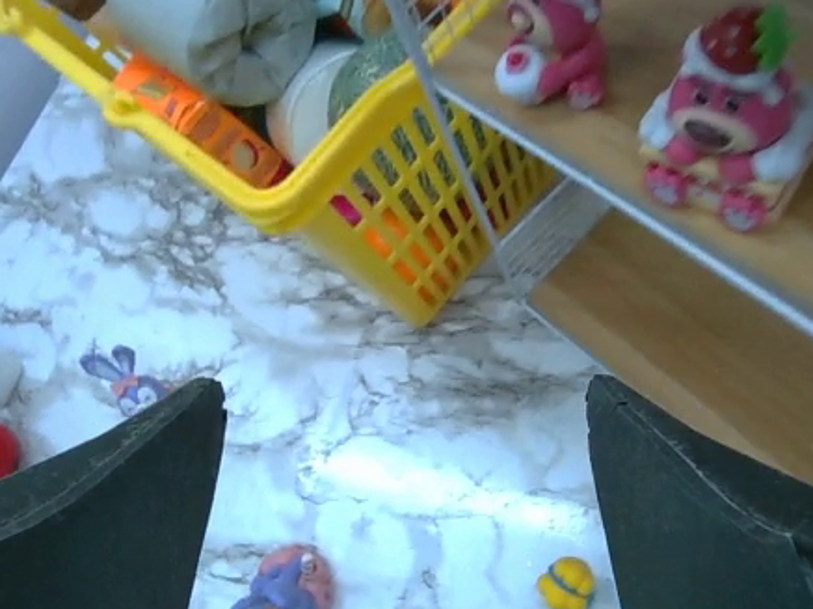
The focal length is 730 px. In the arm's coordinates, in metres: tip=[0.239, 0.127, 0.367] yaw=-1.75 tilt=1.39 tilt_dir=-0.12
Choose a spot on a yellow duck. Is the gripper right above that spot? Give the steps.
Yellow duck: pixel (566, 587)
Going straight down, the gripper lands at: (601, 593)
Offset right in the picture ≈ -0.015 m
Offset up in the picture ≈ -0.002 m
Picture right, in the arm's axes = (cos(yaw), sin(yaw)) = (cos(-1.75), sin(-1.75)) = (-0.178, -0.984)
Picture up, in the arm's axes = (-sin(yaw), cos(yaw)) = (0.984, -0.178)
Move = offset right * picture right + offset up * picture up = -0.015 * (-0.178, -0.984) + (-0.002) * (0.984, -0.178) = (0.001, 0.015) m
New position = tip + move = (0.239, 0.127) + (0.001, 0.015) = (0.240, 0.142) m
Length of the move = sqrt(0.001^2 + 0.015^2) = 0.015 m
Lined up (within 0.02 m)? 0.015 < 0.02, so yes
